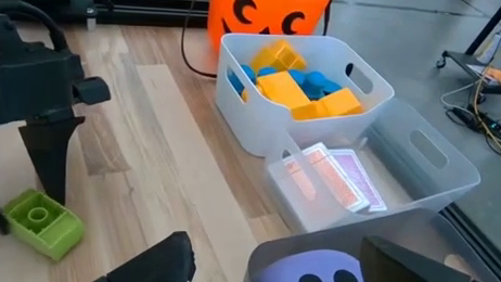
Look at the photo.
To keep clear of the green block at [46, 226], should the operator jog the gripper to the left or right, as seen in the camera image?

right

If the image were cropped to keep only x < width / 2, would the green block at [46, 226] be cut out?

no

